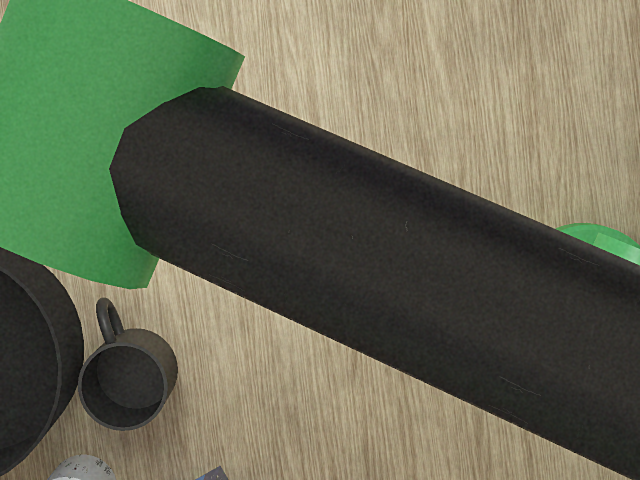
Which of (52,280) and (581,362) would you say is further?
(52,280)

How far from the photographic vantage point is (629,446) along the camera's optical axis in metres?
0.441

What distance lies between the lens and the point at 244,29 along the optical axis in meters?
1.124

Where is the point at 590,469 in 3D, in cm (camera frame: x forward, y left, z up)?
(115.5, -24.5, -20.8)

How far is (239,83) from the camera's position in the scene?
3.698 ft

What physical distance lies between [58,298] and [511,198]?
0.407 m

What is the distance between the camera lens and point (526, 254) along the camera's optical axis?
17.79 inches

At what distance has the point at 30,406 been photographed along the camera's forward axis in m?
1.146

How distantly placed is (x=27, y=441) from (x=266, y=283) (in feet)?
2.355

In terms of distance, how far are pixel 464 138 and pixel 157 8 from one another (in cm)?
29.4

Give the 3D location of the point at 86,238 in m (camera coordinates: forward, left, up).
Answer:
(0.481, 0.088, 0.001)

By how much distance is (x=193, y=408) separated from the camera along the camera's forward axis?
1150mm

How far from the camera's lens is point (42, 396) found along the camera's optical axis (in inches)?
45.09

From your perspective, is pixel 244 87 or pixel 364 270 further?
pixel 244 87

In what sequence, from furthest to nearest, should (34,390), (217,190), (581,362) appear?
(34,390) > (217,190) > (581,362)

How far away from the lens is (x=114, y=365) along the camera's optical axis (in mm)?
1143

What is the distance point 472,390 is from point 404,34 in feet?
2.310
